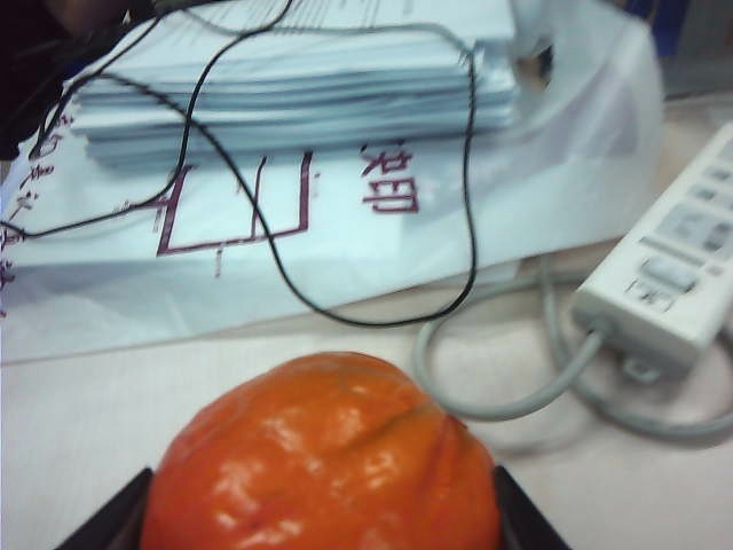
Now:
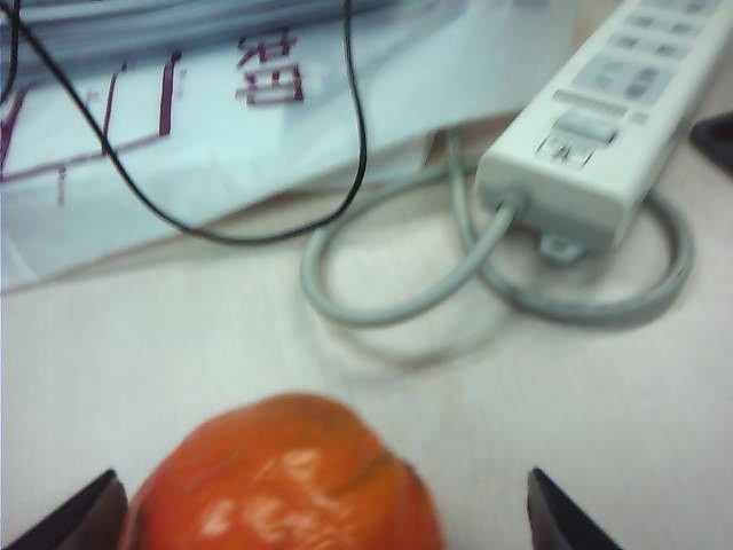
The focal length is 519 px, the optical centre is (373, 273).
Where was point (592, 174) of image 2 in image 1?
[674, 319]
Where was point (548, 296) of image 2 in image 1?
[626, 409]
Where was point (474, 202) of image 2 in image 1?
[565, 317]
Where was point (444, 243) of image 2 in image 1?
[535, 348]
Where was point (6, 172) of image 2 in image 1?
[172, 244]
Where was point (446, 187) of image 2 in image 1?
[537, 295]
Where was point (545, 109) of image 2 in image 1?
[632, 252]
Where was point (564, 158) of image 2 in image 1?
[649, 301]
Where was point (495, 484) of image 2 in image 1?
out of view
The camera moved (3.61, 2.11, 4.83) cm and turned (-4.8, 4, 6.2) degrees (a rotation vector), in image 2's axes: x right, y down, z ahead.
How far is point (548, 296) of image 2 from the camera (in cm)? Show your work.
Same point in image 1: (626, 409)
Lens distortion: small
Without the rotation = (626, 409) rotated by (4.8, -4, -6.2) degrees = (589, 335)
Shift in x = 589 - 548 = 41 px
Pixels from centre = 589 - 373 = 216 px
Depth = (focal length · move right - pixels from centre · move ahead) / shift = (519 · 3.61 - 216 · 4.83) / 41 = (1873.59 - 1043.28) / 41 = 830.31 / 41 = 20.3 cm
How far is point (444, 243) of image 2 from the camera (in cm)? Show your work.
Same point in image 1: (535, 348)
Lens distortion: small
Without the rotation = (535, 348) rotated by (4.8, -4, -6.2) degrees = (500, 288)
Shift in x = 500 - 444 = 56 px
Pixels from centre = 500 - 373 = 127 px
Depth = (focal length · move right - pixels from centre · move ahead) / shift = (519 · 3.61 - 127 · 4.83) / 56 = (1873.59 - 613.41) / 56 = 1260.18 / 56 = 22.5 cm
